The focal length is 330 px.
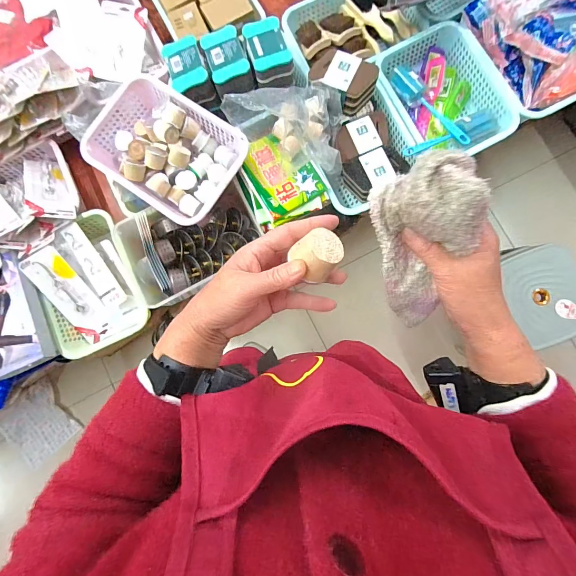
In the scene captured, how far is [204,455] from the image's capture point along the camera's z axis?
8.24 inches

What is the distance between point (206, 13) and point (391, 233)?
2.744 feet

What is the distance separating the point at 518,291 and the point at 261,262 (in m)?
0.952

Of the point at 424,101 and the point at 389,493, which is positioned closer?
the point at 389,493

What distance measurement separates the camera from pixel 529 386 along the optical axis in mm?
283

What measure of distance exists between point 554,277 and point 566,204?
58.7cm

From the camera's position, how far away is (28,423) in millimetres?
1313

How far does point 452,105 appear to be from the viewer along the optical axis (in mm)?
814

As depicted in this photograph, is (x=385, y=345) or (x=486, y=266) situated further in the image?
(x=385, y=345)

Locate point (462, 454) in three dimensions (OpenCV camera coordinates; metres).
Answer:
(0.109, 0.105, 0.209)

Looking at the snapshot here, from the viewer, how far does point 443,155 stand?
25.8cm

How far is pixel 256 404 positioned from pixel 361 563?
0.389 feet

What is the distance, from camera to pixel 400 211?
0.902 ft

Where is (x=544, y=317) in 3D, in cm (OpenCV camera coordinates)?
(71.0, 8.2, 92.3)

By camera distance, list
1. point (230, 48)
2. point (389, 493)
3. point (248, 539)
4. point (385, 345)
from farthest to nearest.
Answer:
point (385, 345)
point (230, 48)
point (389, 493)
point (248, 539)

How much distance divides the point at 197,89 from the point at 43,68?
1.613ft

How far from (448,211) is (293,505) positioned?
0.746ft

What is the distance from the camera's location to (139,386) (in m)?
0.288

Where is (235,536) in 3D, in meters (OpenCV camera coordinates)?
(-0.026, 0.122, 0.164)

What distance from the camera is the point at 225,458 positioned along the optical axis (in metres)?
0.208

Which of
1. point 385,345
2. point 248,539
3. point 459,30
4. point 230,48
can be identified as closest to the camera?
point 248,539

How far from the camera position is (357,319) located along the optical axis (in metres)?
1.295

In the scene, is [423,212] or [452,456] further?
[423,212]
